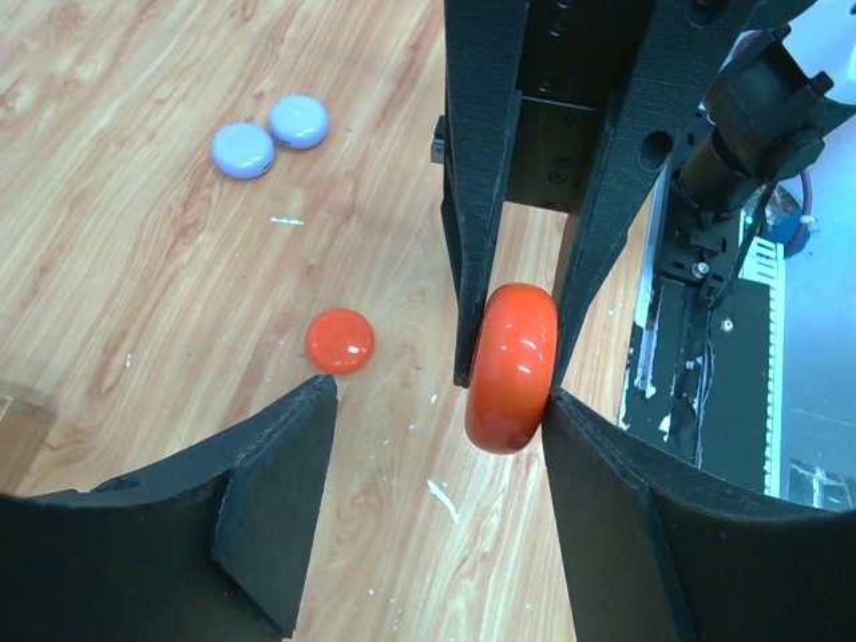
What's the spacing between the jaw tips and the glossy orange round charging case at pixel x=515, y=348, in cm? Round it.
Answer: 3
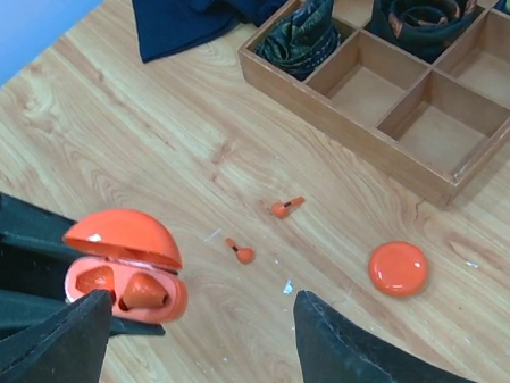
What's the spacing between the jaw tips and the lid at pixel x=118, y=233, in cm? Round it.
Answer: 4
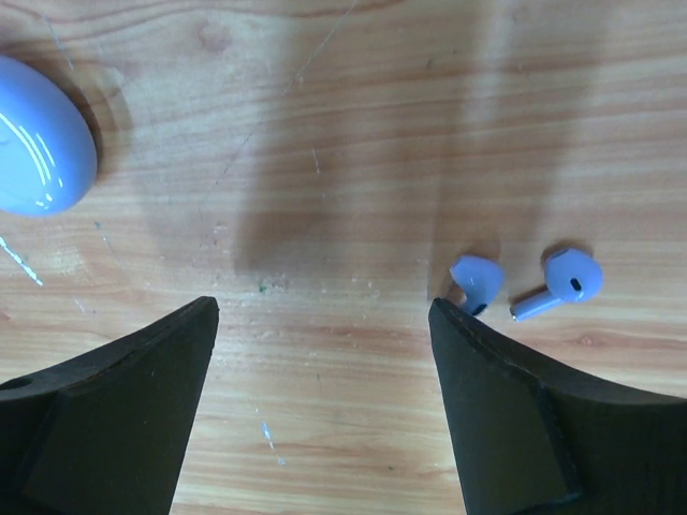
What's the spacing between the jaw tips and the lilac charging case at pixel x=48, y=160, in cm? Round it.
Answer: 10
